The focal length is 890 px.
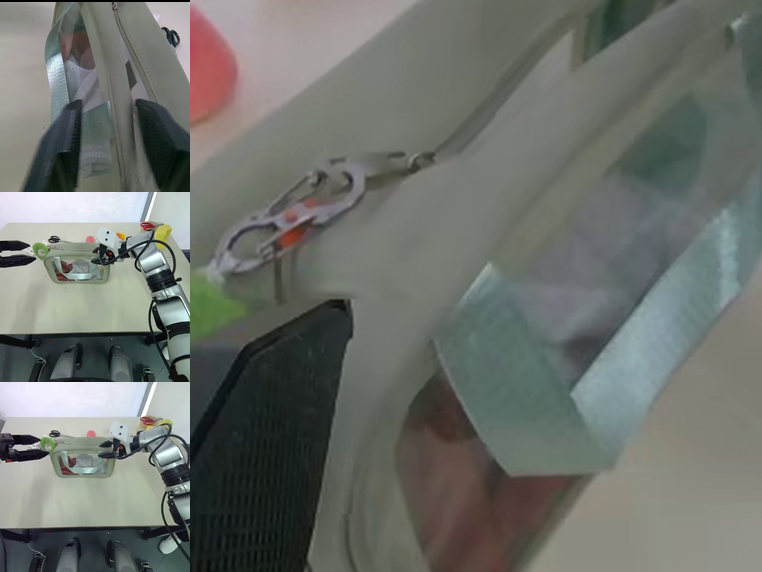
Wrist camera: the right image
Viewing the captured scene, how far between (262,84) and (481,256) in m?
0.328

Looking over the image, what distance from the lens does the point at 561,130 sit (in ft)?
0.692

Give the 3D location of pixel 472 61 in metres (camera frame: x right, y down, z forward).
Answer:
(-0.001, -0.063, 0.247)

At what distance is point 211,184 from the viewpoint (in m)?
0.214

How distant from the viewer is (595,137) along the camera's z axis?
21.2cm

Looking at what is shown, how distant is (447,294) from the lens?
0.183 meters

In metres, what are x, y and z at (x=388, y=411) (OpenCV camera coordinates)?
(-0.017, 0.024, 0.174)

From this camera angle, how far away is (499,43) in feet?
0.831

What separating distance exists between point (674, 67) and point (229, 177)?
117mm

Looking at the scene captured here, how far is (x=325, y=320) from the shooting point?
0.099m

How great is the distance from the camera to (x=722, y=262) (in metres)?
0.288

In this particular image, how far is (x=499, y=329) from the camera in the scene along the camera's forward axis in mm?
196

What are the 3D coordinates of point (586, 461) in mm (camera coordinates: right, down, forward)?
(29, 45, 228)

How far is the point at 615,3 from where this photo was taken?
0.274 metres

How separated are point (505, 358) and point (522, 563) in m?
0.114
